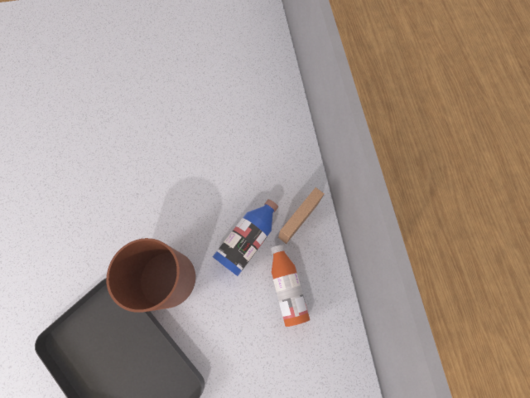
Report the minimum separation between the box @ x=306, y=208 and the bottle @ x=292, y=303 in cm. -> 1 cm
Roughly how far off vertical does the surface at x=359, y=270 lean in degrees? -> 0°
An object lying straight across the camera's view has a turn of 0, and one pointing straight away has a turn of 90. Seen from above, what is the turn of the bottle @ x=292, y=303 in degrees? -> 76°
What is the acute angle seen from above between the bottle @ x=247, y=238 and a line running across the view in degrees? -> 54°
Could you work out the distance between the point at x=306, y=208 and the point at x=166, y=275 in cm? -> 34 cm
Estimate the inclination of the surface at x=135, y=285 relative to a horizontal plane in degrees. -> 89°
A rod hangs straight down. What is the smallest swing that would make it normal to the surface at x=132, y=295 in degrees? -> 89°
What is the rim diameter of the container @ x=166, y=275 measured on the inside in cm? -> 12 cm
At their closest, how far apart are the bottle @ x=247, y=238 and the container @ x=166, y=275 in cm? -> 5 cm
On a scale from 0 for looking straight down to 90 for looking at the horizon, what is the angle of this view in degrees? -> 17°
